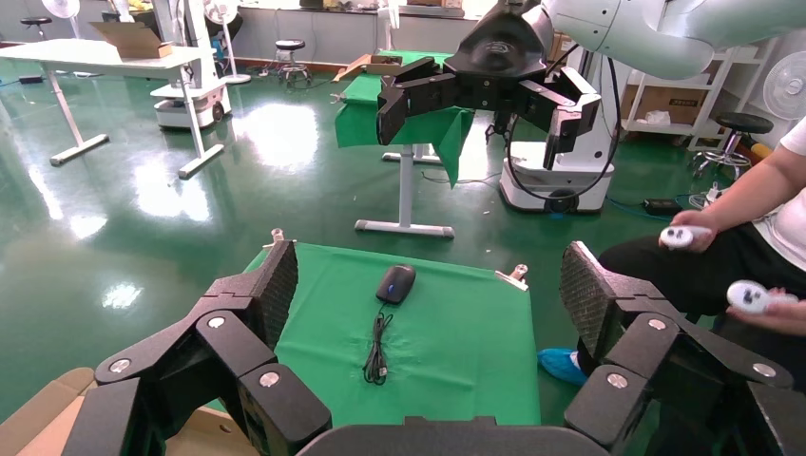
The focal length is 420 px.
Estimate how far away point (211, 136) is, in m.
3.670
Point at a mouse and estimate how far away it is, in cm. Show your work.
Position in the image: (395, 282)
Edge pixels: (383, 277), (410, 291)
Size in the image = √((410 - 383)² + (291 - 277)²) = 30 px
Actual size ≈ 6.3 cm
Distance = focal length × actual size / size in the image = 420 × 6.3 / 30 = 88.2 cm
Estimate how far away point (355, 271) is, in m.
0.903
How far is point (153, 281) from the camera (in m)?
2.099
